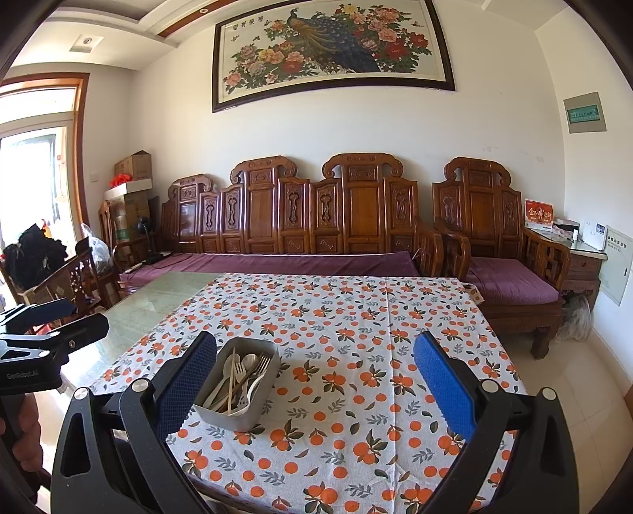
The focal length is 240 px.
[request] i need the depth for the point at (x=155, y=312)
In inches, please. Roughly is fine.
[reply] 29
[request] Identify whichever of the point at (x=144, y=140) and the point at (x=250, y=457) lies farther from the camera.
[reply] point at (x=144, y=140)
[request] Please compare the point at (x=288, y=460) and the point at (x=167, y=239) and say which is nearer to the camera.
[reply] point at (x=288, y=460)
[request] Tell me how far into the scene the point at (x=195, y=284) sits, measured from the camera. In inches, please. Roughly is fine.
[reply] 38
